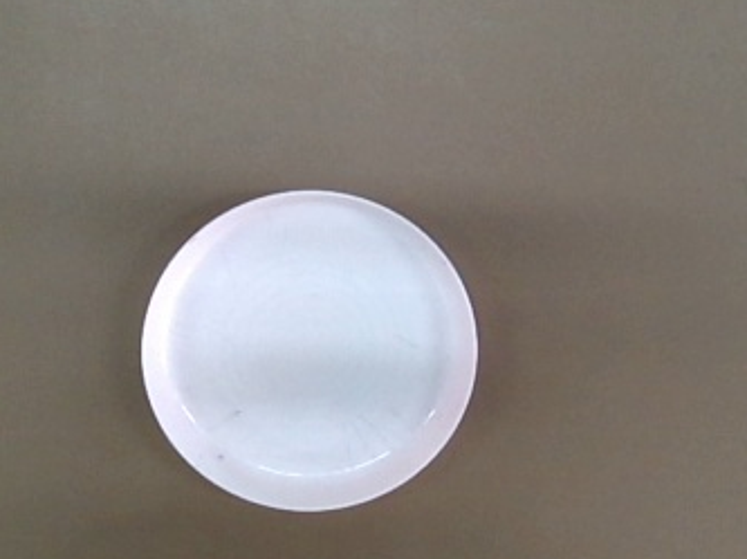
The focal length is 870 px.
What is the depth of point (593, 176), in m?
0.490
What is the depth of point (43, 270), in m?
0.480
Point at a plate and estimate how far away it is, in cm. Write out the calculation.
Location: (308, 328)
Edge pixels: (142, 351), (476, 351)
Size in the image = 476 - 142 = 334 px
Actual size ≈ 18.7 cm
Distance = focal length × actual size / size in the image = 870 × 18.7 / 334 = 48.7 cm
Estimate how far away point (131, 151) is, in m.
0.469
